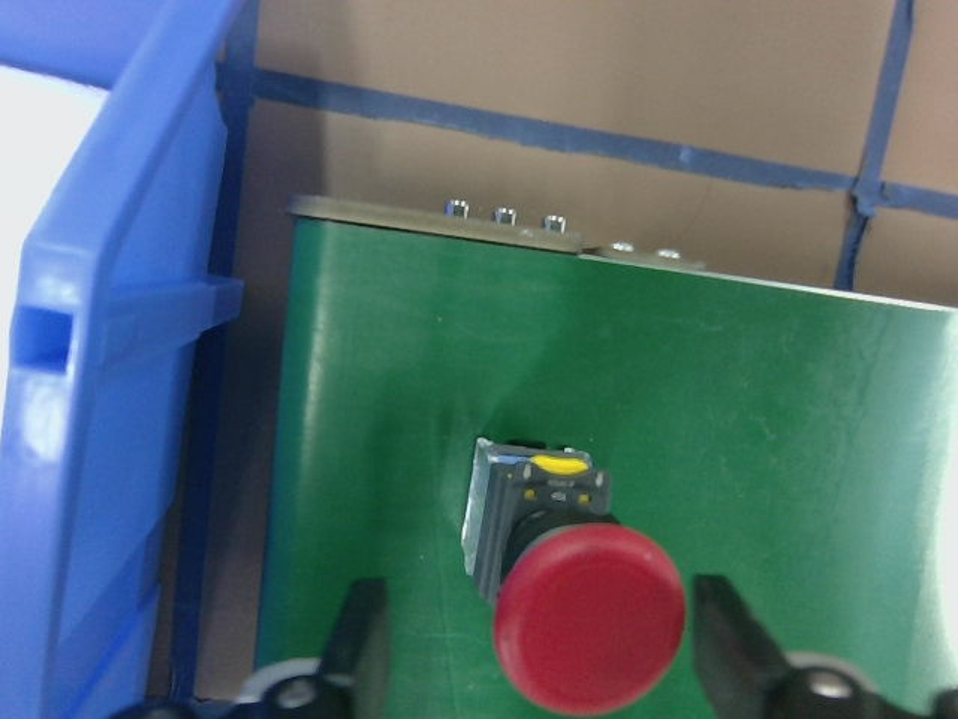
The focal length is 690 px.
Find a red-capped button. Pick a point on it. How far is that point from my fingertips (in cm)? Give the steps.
Where the fingertips would meet: at (536, 611), depth ≈ 16.0 cm
Red-capped button: at (590, 610), depth ≈ 13.9 cm
Forward = object depth - fingertip depth = 13.9 - 16.0 = -2.1 cm
Right of the fingertips ≈ 0.9 cm
Down from the fingertips ≈ -0.8 cm
Distance = √(forward² + right² + down²) = √((-2.1)² + 0.9² + (-0.8)²) = 2.4 cm
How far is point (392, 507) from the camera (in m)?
0.200
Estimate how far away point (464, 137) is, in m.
0.257
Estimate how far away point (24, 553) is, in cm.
12.0
